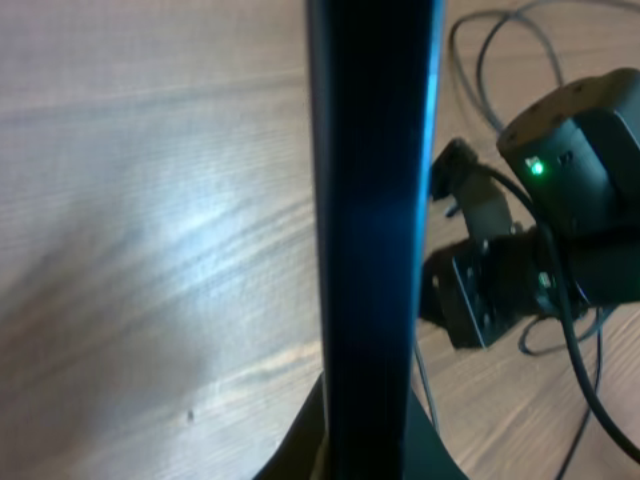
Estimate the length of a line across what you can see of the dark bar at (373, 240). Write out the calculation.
Actual size ≈ 1.2 cm
Endpoints: (318, 240), (423, 240)
Size in the image = 423 - 318 = 105 px
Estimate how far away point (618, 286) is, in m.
0.225
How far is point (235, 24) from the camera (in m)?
0.350
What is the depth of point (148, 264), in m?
0.296
